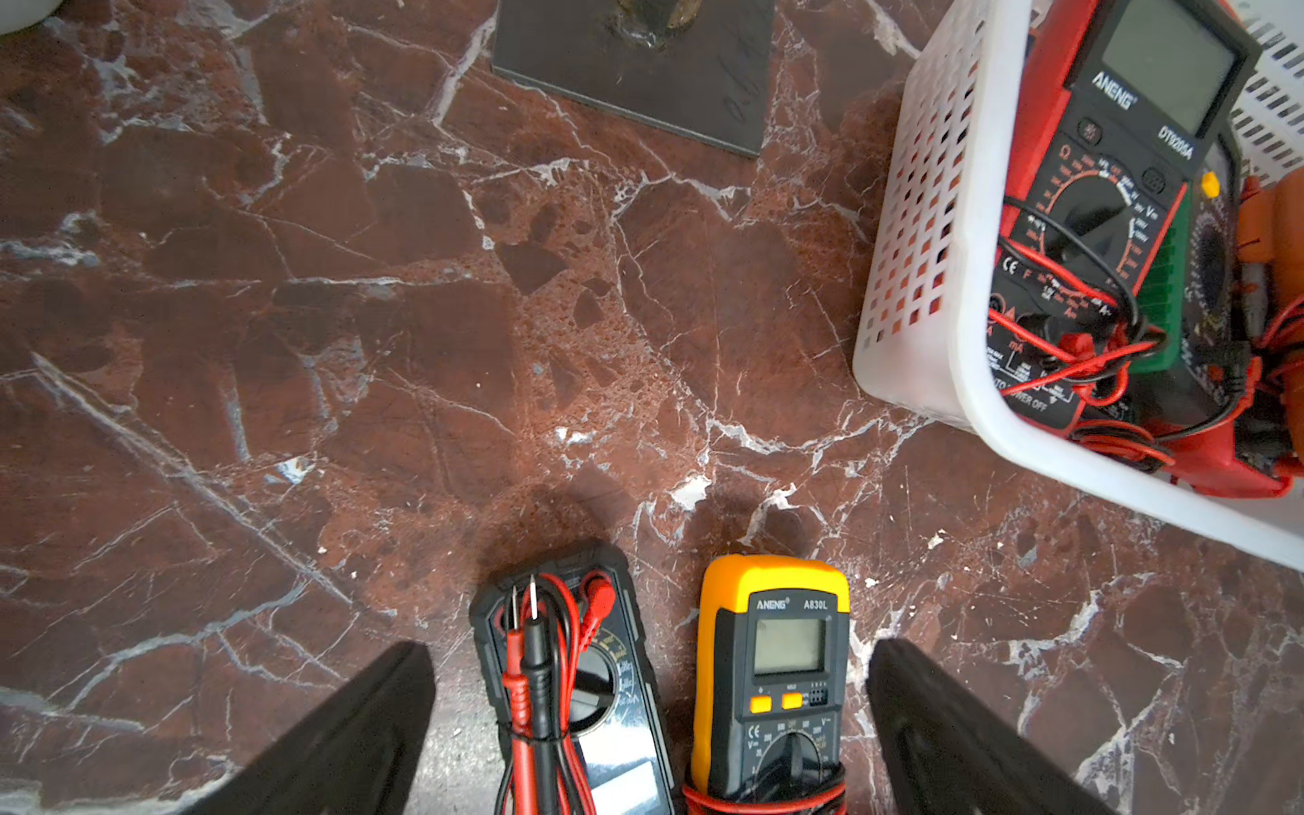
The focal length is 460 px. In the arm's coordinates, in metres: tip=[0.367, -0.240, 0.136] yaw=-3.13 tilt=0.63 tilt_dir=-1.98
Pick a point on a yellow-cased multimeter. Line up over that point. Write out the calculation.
Yellow-cased multimeter: at (776, 604)
Spot straight below the gripper: (581, 561)
Gap right in the picture ≈ 0.086 m
Gap up in the picture ≈ -0.021 m
Picture right, in the arm's axes = (cos(yaw), sin(yaw)) = (cos(-3.13), sin(-3.13)) = (-1.000, -0.012)
Picture up, in the arm's axes = (-sin(yaw), cos(yaw)) = (0.012, -1.000)
Move = gap right · picture right + gap up · picture up = 0.086 · (-1.000, -0.012) + (-0.021) · (0.012, -1.000) = (-0.086, 0.020) m
Goal = tip + move = (0.367, -0.240) + (-0.086, 0.020) = (0.281, -0.220) m
Length of the move = √((-0.086)² + 0.020²) = 0.088 m
Lined up already (within 0.02 m)? 0.088 ≥ 0.02, so no
